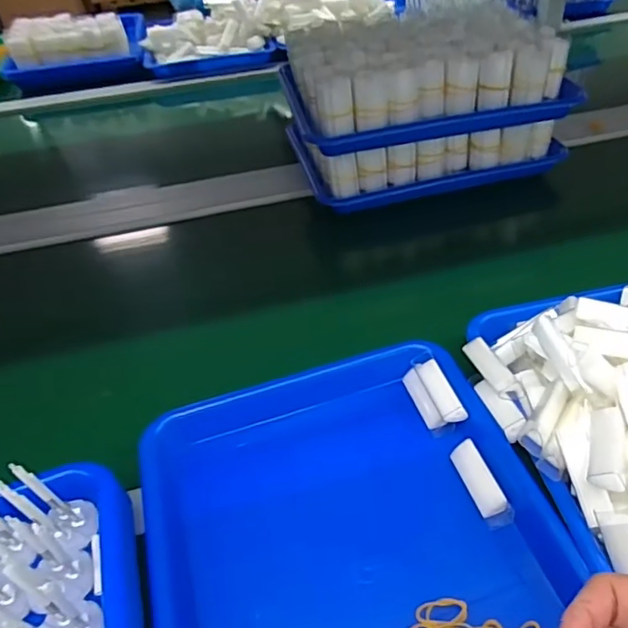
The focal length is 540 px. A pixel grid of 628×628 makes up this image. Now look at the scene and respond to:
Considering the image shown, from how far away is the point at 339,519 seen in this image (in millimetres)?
384

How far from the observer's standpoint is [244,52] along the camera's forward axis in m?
1.117

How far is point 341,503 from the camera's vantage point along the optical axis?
1.286ft

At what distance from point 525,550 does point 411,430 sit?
0.420 feet

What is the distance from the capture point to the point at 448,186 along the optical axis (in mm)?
700

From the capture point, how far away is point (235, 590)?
34.4 centimetres

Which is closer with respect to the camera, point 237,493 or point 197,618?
point 197,618

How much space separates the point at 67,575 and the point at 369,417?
0.762 feet

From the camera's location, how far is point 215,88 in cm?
119.4

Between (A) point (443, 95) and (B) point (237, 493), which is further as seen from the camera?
(A) point (443, 95)

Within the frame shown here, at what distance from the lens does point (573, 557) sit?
29.3cm

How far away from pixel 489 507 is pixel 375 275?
0.458m

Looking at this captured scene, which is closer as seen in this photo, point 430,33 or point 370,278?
point 430,33

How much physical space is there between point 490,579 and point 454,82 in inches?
20.63

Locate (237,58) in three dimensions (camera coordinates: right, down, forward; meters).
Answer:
(-0.129, -0.460, 1.116)

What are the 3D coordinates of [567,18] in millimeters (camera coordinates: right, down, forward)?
(533, -604, 1158)

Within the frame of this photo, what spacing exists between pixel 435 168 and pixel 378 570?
1.642 ft

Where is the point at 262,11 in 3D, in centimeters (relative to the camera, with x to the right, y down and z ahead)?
(-8.2, -55.2, 113.0)

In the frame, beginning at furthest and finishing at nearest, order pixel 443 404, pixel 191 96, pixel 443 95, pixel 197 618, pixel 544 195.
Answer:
pixel 191 96 → pixel 544 195 → pixel 443 95 → pixel 443 404 → pixel 197 618

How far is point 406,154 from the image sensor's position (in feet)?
2.181

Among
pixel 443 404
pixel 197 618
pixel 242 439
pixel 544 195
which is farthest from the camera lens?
pixel 544 195

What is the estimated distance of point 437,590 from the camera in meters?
0.330

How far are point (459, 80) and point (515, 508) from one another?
1.578 feet
